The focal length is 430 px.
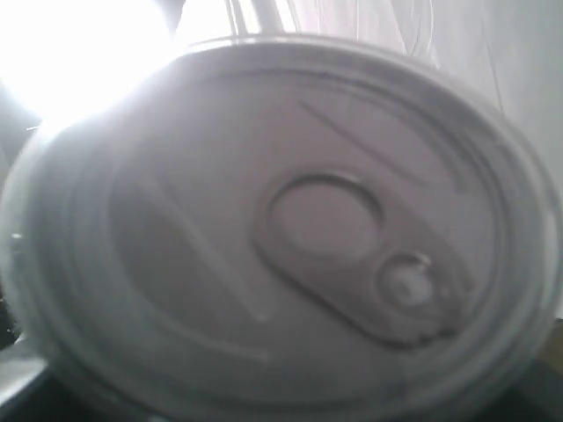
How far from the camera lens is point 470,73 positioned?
44.8 centimetres

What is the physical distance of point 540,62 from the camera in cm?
37.5

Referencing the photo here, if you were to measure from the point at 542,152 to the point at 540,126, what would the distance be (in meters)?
0.024

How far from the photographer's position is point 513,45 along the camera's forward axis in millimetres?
395

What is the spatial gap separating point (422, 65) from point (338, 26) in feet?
0.662

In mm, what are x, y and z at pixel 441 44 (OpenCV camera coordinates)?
(173, -160, 471)

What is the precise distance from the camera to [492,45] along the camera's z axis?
16.30 inches

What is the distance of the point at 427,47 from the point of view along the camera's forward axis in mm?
490

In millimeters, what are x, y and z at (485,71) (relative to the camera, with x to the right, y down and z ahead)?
(201, -119, 430)

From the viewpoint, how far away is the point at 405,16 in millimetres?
508

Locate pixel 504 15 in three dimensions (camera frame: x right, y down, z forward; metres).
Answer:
(0.200, -0.158, 0.391)

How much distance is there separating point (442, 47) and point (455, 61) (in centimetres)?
2.2

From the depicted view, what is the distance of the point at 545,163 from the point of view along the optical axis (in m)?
0.395

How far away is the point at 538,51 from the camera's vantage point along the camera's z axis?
37.3 cm

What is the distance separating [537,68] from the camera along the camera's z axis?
0.379 meters
